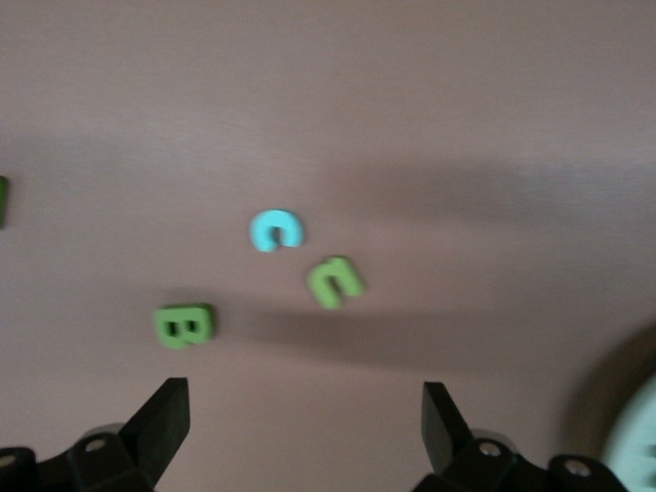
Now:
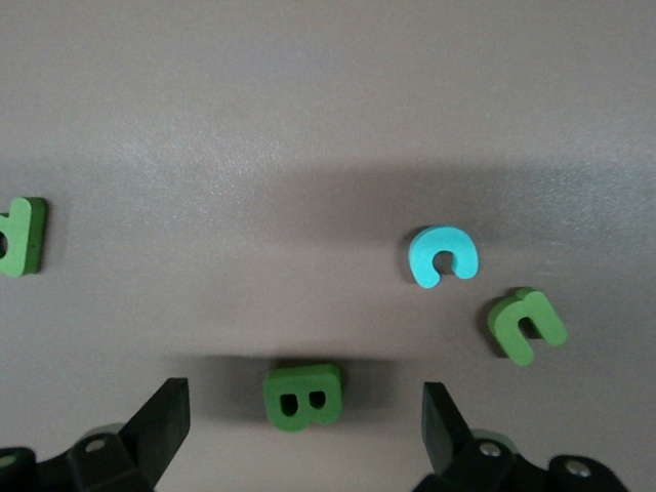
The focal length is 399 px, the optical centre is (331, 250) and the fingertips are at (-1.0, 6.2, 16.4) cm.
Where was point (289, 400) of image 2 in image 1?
[171, 326]
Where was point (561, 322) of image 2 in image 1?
[355, 280]
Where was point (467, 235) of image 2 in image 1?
[289, 216]
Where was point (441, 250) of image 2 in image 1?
[274, 226]
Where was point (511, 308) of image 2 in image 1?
[323, 269]
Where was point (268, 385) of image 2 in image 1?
[156, 314]
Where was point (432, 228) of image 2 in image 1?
[267, 210]
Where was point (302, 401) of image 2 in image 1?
[181, 326]
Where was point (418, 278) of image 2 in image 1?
[259, 245]
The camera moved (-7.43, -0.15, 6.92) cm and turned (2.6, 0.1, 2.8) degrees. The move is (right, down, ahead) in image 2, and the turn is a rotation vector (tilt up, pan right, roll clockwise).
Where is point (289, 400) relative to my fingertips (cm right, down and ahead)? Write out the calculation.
In image 1: (171, 326)
Lens distortion: small
With the camera's turn undone = (171, 326) rotated by (-2.6, -0.1, -2.8) degrees = (173, 353)
Parallax in x = 173 - 289 = -116 px
Pixels from centre = 173 - 331 = -158 px
Depth = (focal length * move right - pixels from centre * move ahead) / parallax = (399 * (-7.43) - (-158) * 6.92) / (-116) = (-2964.57 - (-1093.36)) / (-116) = -1871.21 / (-116) = 16.1 cm
Right of the camera = (x - centre x) * depth / focal length = (289 - 331) * 16.1 / 399 = -1.7 cm
Down from the camera = (y - centre y) * depth / focal length = (400 - 250) * 16.1 / 399 = 6.1 cm
Offset = (right, down, depth) - fingertips = (-1.7, 6.1, 16.1) - (-1.0, 6.2, 16.4) = (-0.7, -0.1, -0.3) cm
If I closed now, would that point be between the fingertips? yes
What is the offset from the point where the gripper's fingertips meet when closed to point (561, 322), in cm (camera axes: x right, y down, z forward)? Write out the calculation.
In image 1: (355, 280)
Lens distortion: small
With the camera's turn undone = (355, 280) rotated by (-2.6, -0.1, -2.8) degrees = (356, 297)
Parallax in x = 356 - 561 = -205 px
Pixels from centre = 356 - 331 = 25 px
Depth = (focal length * move right - pixels from centre * move ahead) / parallax = (399 * (-7.43) - 25 * 6.92) / (-205) = (-2964.57 - 173) / (-205) = -3137.57 / (-205) = 15.3 cm
Right of the camera = (x - centre x) * depth / focal length = (561 - 331) * 15.3 / 399 = 8.8 cm
Down from the camera = (y - centre y) * depth / focal length = (322 - 250) * 15.3 / 399 = 2.8 cm
Offset = (right, down, depth) - fingertips = (8.8, 2.8, 15.3) - (-1.0, 6.2, 16.4) = (9.8, -3.4, -1.1) cm
If I closed now, would that point be between the fingertips? no
